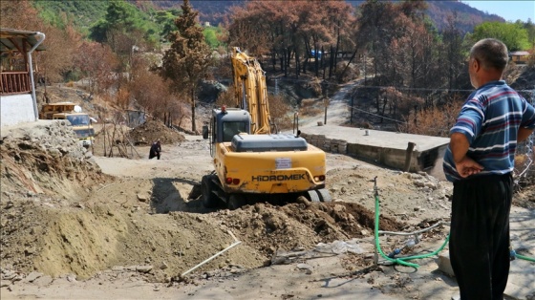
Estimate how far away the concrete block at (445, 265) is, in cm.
515.2
